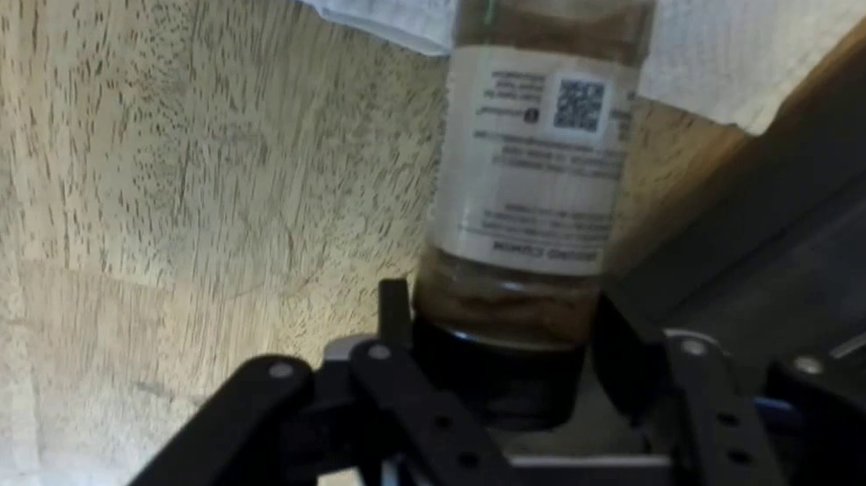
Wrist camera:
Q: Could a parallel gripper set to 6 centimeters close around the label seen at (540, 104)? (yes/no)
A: Yes
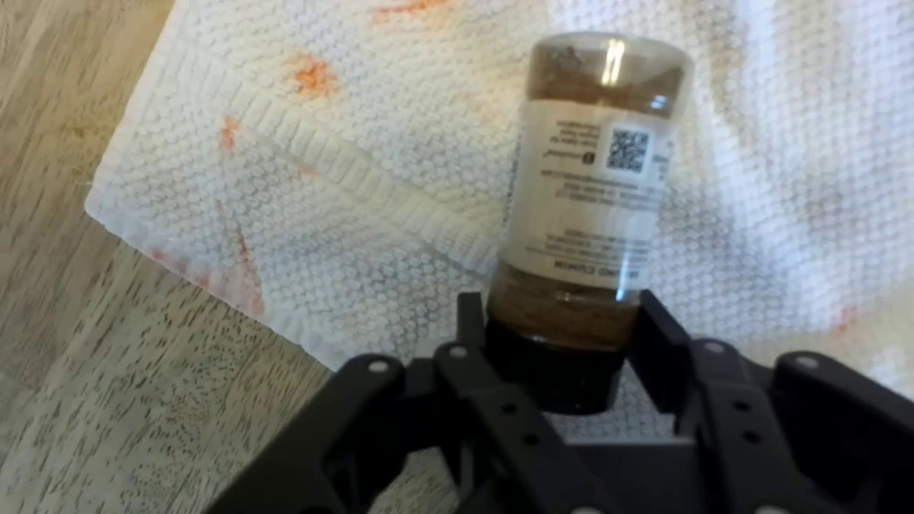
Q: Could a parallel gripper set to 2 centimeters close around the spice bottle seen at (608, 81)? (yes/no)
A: No
